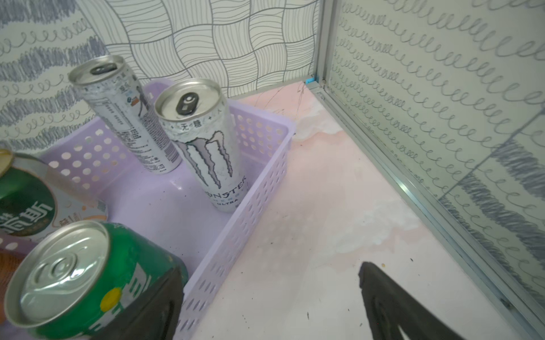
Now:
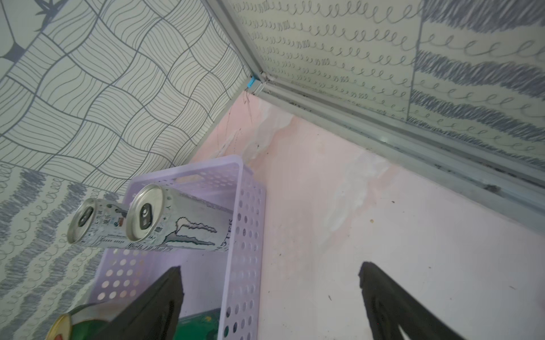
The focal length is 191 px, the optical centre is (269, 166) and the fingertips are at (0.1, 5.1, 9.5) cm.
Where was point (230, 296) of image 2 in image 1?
[219, 248]
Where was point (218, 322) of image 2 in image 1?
[190, 267]
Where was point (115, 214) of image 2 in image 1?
[135, 90]
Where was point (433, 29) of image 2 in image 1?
out of view
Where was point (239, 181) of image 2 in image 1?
[284, 145]
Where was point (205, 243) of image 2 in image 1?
[215, 179]
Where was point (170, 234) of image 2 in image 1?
[201, 139]
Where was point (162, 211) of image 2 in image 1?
[212, 109]
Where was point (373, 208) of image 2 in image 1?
[389, 254]
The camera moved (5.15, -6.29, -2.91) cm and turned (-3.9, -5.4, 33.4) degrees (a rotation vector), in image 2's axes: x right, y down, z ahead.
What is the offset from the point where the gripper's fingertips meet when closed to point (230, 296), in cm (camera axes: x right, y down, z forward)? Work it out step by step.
In image 1: (219, 248)
Lens distortion: small
Corrected for the turn = (219, 248) rotated by (3.9, 5.4, -33.4) degrees = (285, 241)
Disparity in x = 285 - 230 = 55 px
Pixels from centre = 285 - 269 = 16 px
Depth = (focal length · move right - pixels from centre · move ahead) / disparity = (191 · 5.15 - 16 · (-2.91)) / 55 = (983.65 - (-46.56)) / 55 = 1030.21 / 55 = 18.7 cm
Right of the camera ≈ -3.8 cm
Down from the camera ≈ 11.9 cm
Offset = (right, down, depth) - fingertips = (-3.8, 11.9, 18.7) - (0.1, 5.1, 9.5) = (-3.9, 6.8, 9.2) cm
Would the fingertips close on that exact spot? no
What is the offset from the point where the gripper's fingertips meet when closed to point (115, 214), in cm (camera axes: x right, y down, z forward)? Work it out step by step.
In image 1: (135, 90)
Lens distortion: small, but non-square pixels can throw off triangulation
Depth ≈ 25.6 cm
Right of the camera ≈ -20.7 cm
Down from the camera ≈ 6.0 cm
Offset = (right, down, depth) - fingertips = (-20.7, 6.0, 25.6) - (0.1, 5.1, 9.5) = (-20.8, 0.9, 16.1) cm
Would the fingertips close on that exact spot? no
